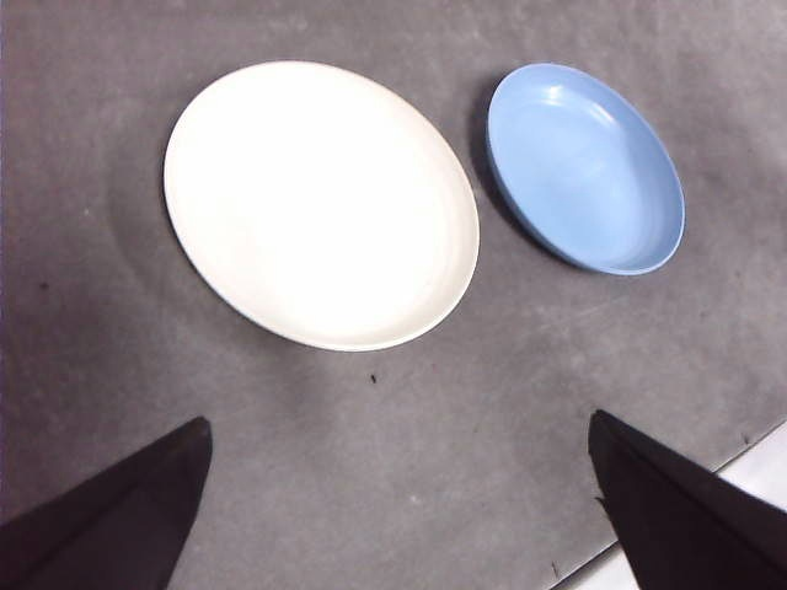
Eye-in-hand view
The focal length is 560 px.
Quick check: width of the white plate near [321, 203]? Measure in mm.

About 202 mm across.

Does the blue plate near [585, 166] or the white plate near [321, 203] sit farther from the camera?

Farther: the blue plate

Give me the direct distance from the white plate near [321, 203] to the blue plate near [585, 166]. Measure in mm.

Straight line: 255 mm.

